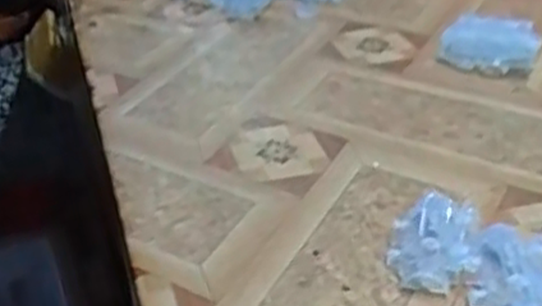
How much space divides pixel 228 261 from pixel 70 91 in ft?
1.118

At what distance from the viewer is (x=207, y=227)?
1.461 ft

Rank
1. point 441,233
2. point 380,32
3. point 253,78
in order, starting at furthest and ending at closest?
point 380,32
point 253,78
point 441,233

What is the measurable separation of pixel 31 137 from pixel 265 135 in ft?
1.190

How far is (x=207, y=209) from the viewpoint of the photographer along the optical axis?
457mm

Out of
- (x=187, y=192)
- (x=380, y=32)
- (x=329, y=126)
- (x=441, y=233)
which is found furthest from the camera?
(x=380, y=32)

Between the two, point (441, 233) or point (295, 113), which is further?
point (295, 113)

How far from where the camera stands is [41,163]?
806mm

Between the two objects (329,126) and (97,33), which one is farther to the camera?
(97,33)

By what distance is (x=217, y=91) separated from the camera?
568mm

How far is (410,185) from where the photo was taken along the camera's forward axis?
47.6 cm

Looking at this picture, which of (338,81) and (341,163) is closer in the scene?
(341,163)

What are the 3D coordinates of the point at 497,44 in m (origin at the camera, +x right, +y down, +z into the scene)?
(0.161, -0.077, 0.591)

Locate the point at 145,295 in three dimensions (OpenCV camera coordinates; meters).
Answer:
(-0.064, 0.072, 0.398)

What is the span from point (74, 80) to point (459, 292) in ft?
1.361

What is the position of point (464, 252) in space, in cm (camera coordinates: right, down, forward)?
(9.7, 5.0, 41.1)

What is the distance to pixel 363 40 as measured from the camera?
2.079 feet

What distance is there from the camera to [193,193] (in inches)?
18.33

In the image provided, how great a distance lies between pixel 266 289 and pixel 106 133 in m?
0.171

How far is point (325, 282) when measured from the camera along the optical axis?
40.9 cm

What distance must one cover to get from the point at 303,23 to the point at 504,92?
0.172 metres

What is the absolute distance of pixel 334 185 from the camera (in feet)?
1.550

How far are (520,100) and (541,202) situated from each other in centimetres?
11.7
